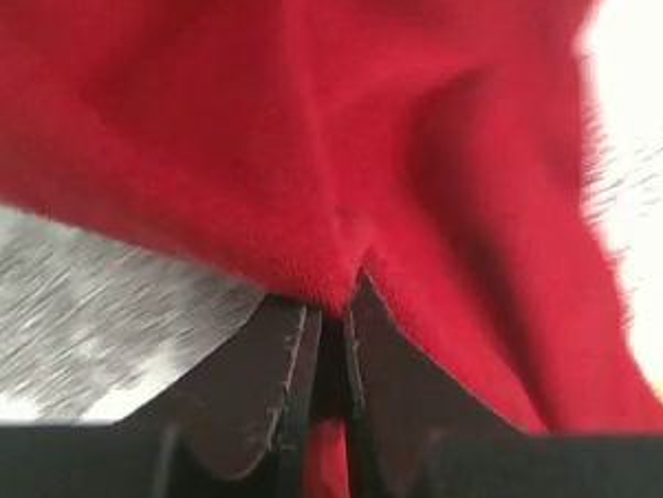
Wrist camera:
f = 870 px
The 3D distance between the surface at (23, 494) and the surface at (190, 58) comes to 13.9 cm.
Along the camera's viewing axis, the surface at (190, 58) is 16.3 cm out.
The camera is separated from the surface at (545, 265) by 22.7 cm.
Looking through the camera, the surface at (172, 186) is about 15.4 cm away.
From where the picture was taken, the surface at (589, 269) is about 24.7 cm away.
